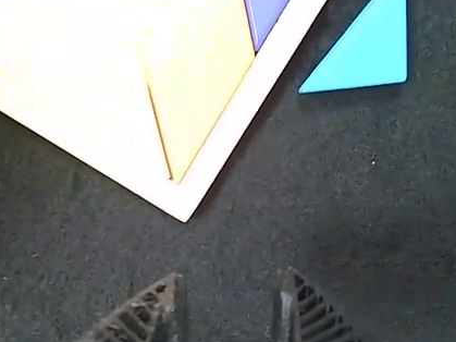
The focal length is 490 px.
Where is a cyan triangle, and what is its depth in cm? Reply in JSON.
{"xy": [367, 46], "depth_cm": 15.9}
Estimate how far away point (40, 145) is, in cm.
17.4
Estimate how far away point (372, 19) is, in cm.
15.7
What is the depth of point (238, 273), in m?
0.186
